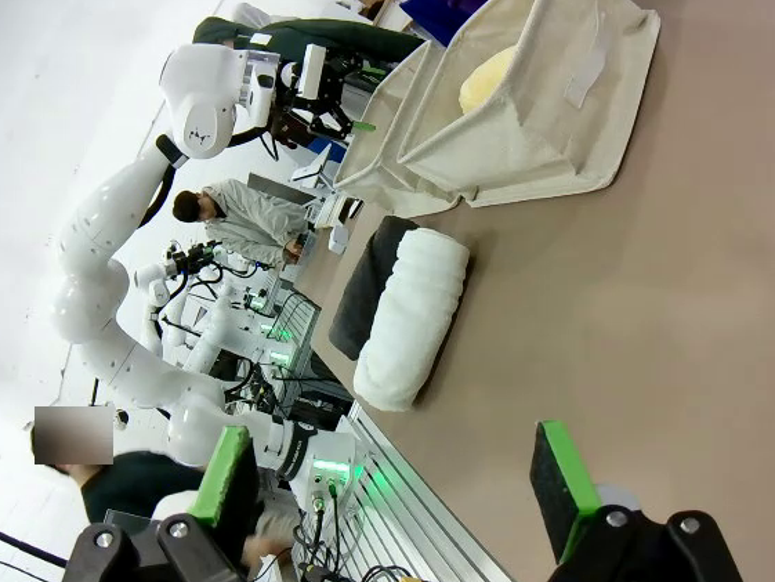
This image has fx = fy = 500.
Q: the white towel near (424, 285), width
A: Somewhere near 8.2 cm.
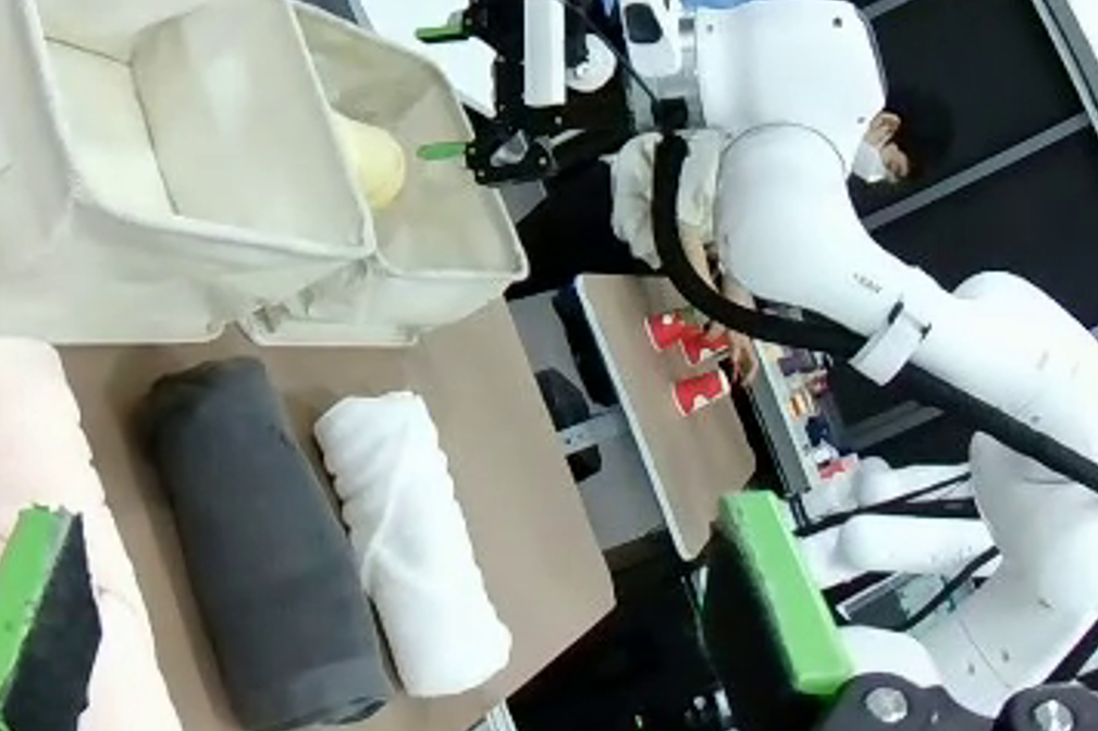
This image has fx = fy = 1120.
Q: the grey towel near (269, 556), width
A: Somewhere near 8.4 cm.
